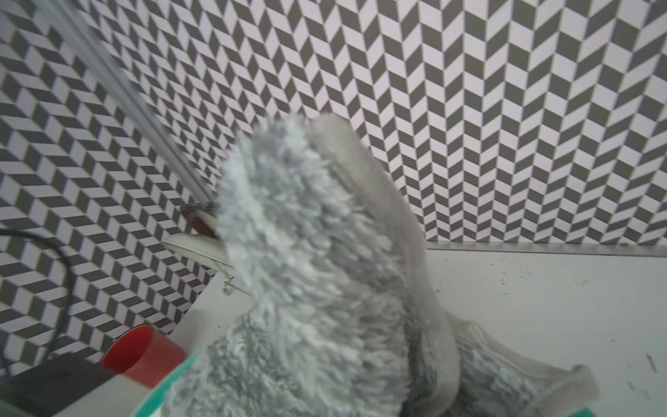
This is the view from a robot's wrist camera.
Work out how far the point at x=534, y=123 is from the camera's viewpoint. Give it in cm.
32.2 centimeters

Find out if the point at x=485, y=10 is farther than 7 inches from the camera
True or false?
true

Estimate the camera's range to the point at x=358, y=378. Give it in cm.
6.2 centimeters

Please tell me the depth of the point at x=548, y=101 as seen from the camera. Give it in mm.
304 millimeters

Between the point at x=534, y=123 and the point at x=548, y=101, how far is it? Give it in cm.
2.6 centimeters

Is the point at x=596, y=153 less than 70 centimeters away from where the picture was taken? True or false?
true

